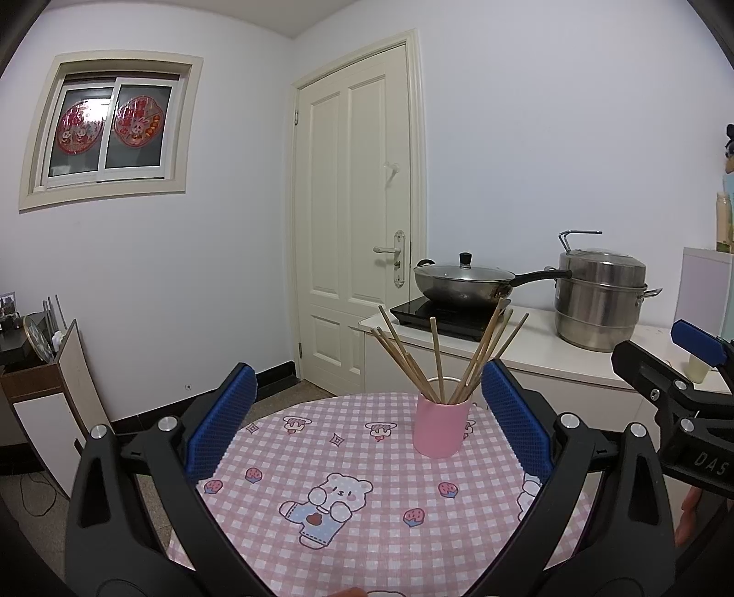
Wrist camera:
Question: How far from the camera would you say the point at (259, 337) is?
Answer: Maybe 1.73 meters.

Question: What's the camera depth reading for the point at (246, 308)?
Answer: 1.63 meters, roughly.

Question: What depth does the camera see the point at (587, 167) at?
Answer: Depth: 0.72 meters.

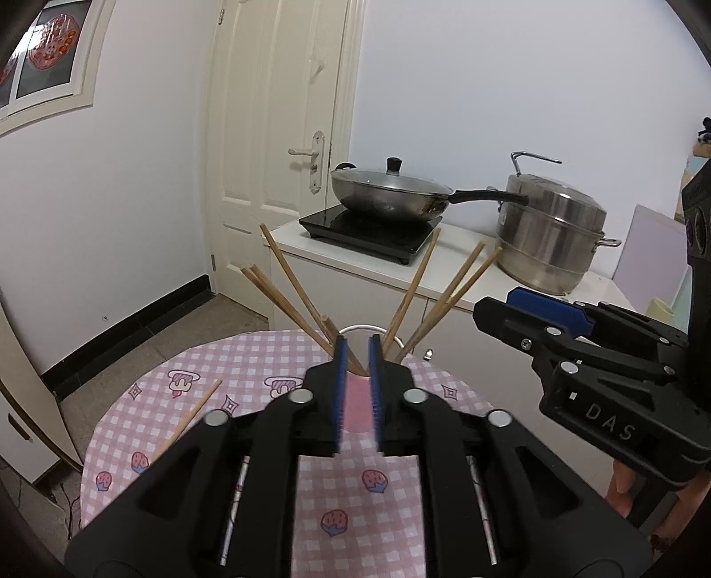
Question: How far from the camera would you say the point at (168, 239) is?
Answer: Maybe 1.32 meters.

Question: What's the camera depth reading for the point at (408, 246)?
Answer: 0.56 meters, roughly.

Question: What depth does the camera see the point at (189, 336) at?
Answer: Depth: 1.30 meters.

